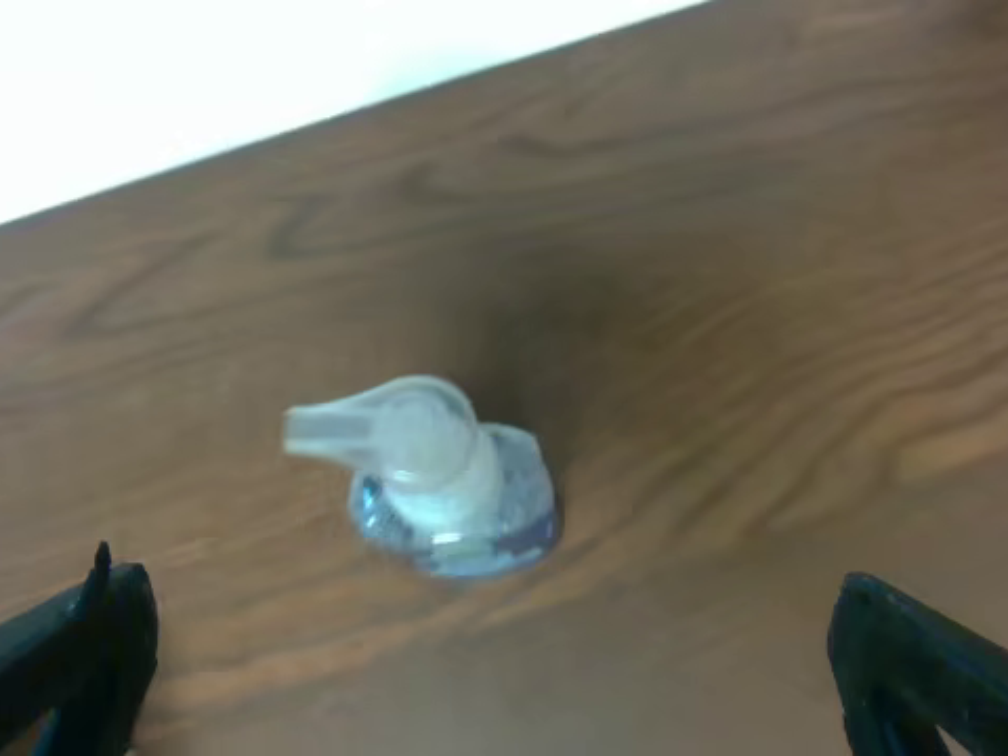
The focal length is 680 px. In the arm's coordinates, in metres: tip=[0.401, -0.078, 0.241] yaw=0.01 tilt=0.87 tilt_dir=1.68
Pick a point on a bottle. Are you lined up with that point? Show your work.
Bottle: pixel (452, 486)
Going straight down, the gripper lands at: (559, 673)
Error right in the picture: about -0.026 m
Error up in the picture: about 0.052 m
Picture right, in the arm's axes = (cos(yaw), sin(yaw)) = (cos(0.01), sin(0.01)) = (1.000, 0.010)
Picture up, in the arm's axes = (-sin(yaw), cos(yaw)) = (-0.010, 1.000)
Move = error right * picture right + error up * picture up = -0.026 * (1.000, 0.010) + 0.052 * (-0.010, 1.000) = (-0.027, 0.052) m
New position = tip + move = (0.401, -0.078) + (-0.027, 0.052) = (0.374, -0.026) m
Length of the move = sqrt((-0.027)^2 + 0.052^2) = 0.059 m
Lined up (within 0.02 m)? 0.059 >= 0.02, so no
